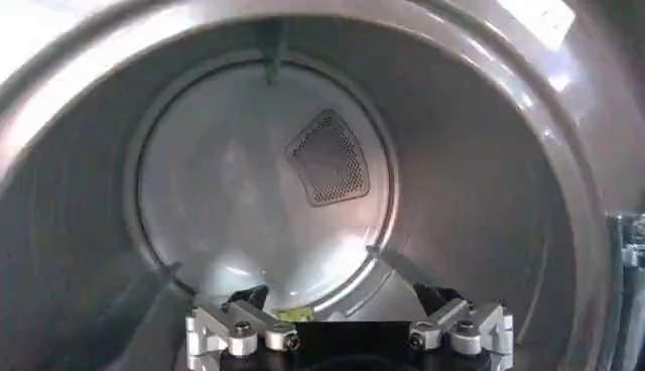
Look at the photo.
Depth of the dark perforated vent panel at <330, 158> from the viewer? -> About 0.74m
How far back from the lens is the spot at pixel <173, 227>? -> About 0.71m
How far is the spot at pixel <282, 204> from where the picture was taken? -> About 0.76m
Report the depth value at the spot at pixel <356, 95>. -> About 0.69m
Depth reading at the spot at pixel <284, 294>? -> About 0.78m
